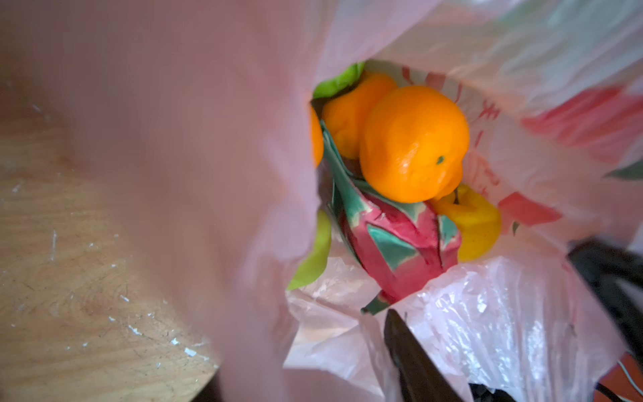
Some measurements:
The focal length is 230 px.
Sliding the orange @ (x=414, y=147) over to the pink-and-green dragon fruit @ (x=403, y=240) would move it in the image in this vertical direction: down.
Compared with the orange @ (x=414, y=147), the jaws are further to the left in the image.
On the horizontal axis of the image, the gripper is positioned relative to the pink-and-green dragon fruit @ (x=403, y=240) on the left.
